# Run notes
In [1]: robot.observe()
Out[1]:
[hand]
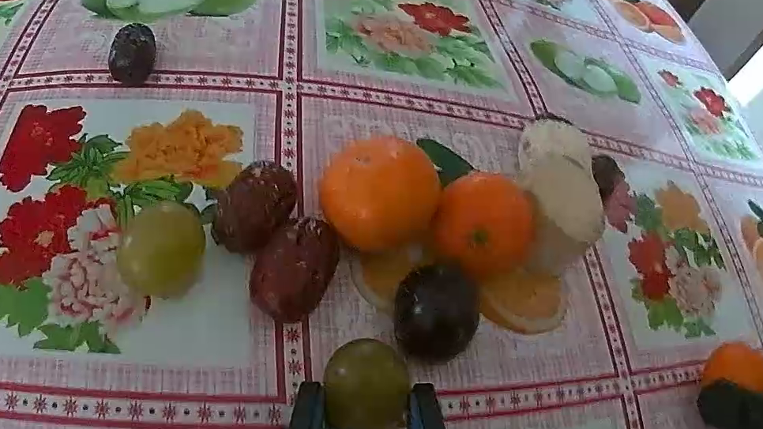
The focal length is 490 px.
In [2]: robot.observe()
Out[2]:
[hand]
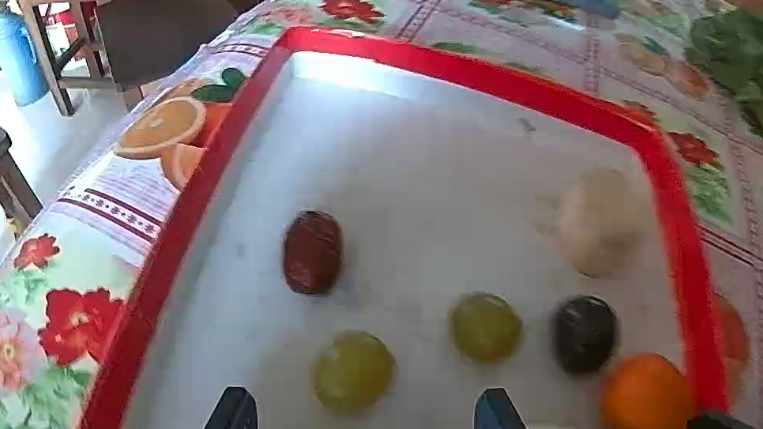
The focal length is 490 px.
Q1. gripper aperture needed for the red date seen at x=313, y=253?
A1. around 2.1 centimetres

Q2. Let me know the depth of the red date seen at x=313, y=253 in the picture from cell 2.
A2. around 16.5 centimetres

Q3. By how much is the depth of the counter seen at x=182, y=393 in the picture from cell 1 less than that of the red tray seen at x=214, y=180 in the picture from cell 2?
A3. 5.8 centimetres

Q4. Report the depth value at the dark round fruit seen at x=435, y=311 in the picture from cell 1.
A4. around 13.1 centimetres

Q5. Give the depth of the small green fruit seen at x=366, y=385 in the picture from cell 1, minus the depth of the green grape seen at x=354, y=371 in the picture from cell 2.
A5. -2.9 centimetres

